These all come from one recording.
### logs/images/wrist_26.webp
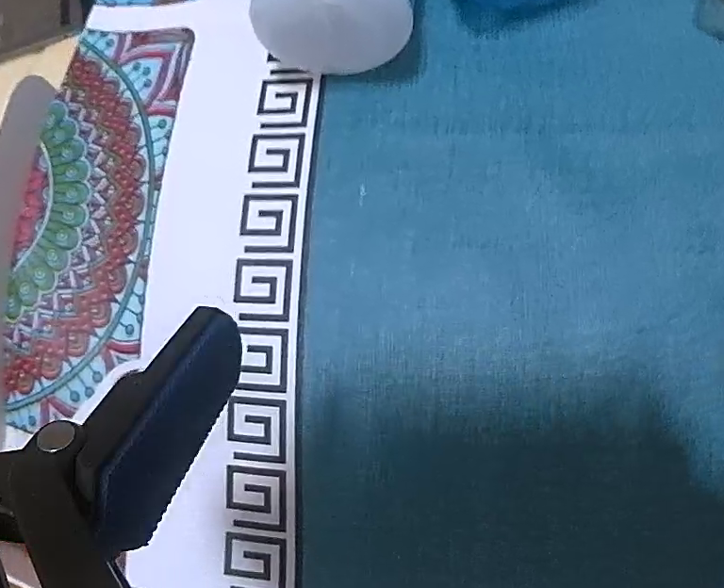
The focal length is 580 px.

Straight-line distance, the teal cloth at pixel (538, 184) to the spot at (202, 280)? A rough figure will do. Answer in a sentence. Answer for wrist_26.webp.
Measured in 3D, the distance from the teal cloth at pixel (538, 184) to the spot at (202, 280) is 0.13 m.
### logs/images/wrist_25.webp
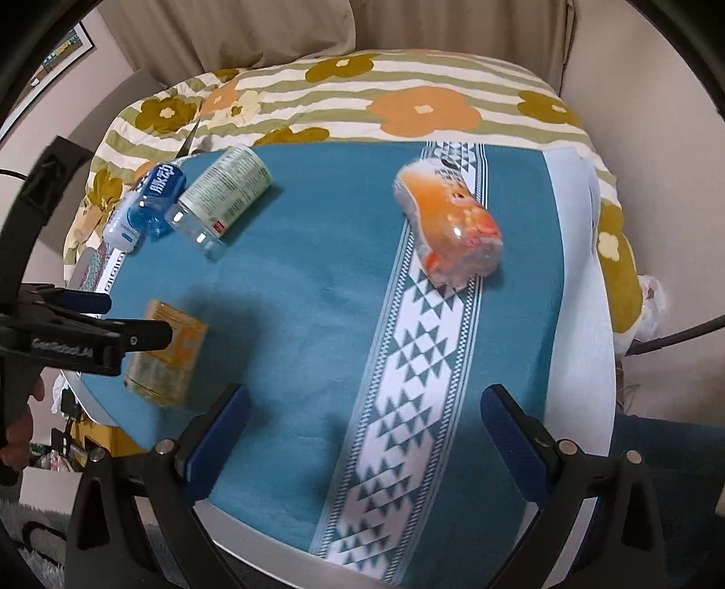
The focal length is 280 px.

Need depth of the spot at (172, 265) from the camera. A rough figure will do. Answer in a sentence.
The spot at (172, 265) appears at a camera distance of 0.27 m.
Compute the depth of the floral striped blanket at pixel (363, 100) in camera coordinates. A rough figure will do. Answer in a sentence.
The estimated depth of the floral striped blanket at pixel (363, 100) from the camera is 0.61 m.
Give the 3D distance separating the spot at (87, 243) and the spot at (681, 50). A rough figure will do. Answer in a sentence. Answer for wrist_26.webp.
The spot at (681, 50) lies at a distance from the spot at (87, 243) of about 0.26 m.
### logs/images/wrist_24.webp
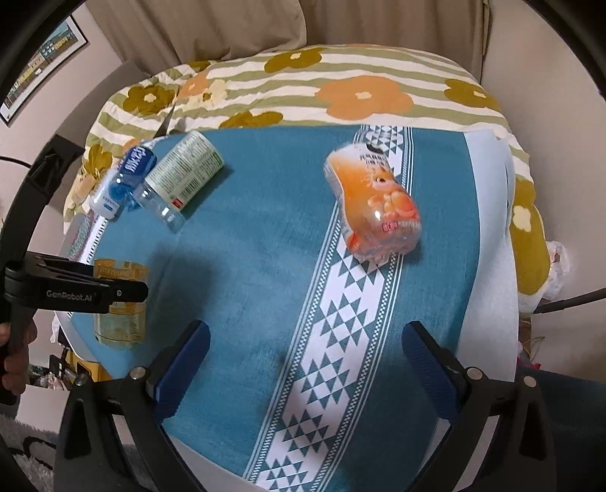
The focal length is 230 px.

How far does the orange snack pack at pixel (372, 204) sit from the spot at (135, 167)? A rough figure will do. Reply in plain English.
Straight-line distance, the spot at (135, 167) to the orange snack pack at pixel (372, 204): 0.34 m.
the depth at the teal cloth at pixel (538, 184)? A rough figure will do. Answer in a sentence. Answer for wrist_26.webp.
The estimated depth of the teal cloth at pixel (538, 184) from the camera is 0.20 m.
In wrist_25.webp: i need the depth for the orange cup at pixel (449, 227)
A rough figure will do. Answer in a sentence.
Seen from the camera, the orange cup at pixel (449, 227) lies at a depth of 0.16 m.
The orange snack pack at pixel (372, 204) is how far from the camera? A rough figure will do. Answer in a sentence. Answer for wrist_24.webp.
The photo places the orange snack pack at pixel (372, 204) at a depth of 0.14 m.
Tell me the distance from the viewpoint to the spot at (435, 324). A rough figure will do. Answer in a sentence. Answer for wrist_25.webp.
The camera sees the spot at (435, 324) at a depth of 0.20 m.
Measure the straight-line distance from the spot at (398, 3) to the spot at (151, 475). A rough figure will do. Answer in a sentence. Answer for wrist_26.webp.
The spot at (398, 3) and the spot at (151, 475) sit about 0.16 m from each other.
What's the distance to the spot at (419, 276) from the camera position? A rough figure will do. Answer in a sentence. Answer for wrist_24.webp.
By my estimate, the spot at (419, 276) is 0.17 m from the camera.
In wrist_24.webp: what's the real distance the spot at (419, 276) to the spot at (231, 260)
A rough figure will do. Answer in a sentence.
Going straight from the spot at (419, 276) to the spot at (231, 260) covers 0.17 m.
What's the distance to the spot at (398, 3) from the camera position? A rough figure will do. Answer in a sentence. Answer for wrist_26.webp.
Relative to the camera, the spot at (398, 3) sits at a depth of 0.18 m.
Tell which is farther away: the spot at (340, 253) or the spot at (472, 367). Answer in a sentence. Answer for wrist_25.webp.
Checking the spot at (340, 253) against the spot at (472, 367), the farther from the camera turns out to be the spot at (340, 253).
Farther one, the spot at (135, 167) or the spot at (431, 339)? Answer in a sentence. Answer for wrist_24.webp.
Between the spot at (135, 167) and the spot at (431, 339), the one lying at greater depth is the spot at (135, 167).
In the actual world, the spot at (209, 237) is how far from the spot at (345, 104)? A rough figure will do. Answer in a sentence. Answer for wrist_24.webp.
Measured in 3D, the distance from the spot at (209, 237) to the spot at (345, 104) is 0.56 m.
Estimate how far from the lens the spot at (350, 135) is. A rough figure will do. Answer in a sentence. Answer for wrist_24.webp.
The camera is separated from the spot at (350, 135) by 0.25 m.
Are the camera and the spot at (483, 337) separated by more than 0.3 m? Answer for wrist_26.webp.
no
